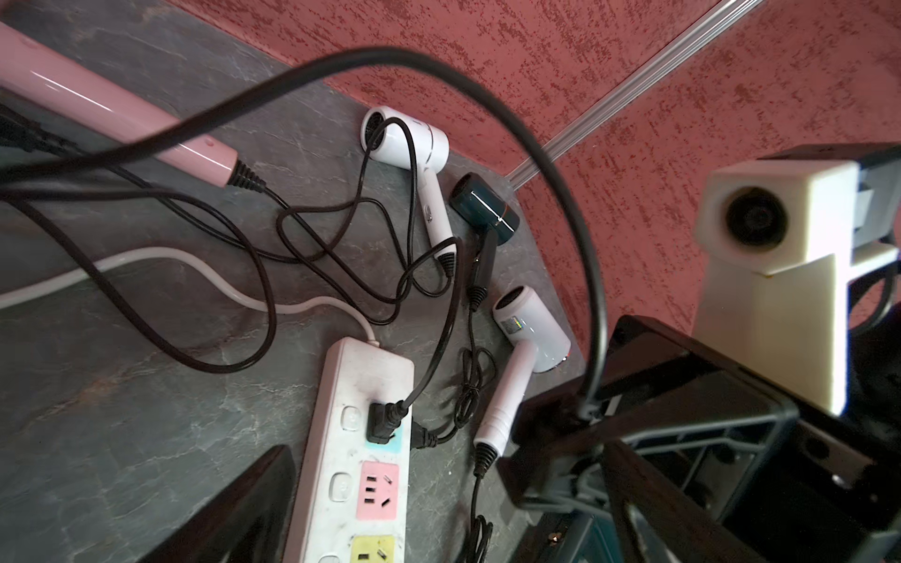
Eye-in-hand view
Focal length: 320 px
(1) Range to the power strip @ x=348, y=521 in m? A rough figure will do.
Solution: approximately 0.21 m
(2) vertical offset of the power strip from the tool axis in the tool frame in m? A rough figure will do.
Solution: down: 0.14 m
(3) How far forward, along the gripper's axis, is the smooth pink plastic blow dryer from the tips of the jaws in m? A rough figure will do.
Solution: approximately 0.16 m
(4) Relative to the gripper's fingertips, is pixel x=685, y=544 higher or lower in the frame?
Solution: lower
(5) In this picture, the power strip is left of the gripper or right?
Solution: left
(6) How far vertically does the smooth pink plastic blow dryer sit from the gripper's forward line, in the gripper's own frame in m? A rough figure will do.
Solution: up: 0.09 m
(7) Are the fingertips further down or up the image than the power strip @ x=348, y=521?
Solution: up
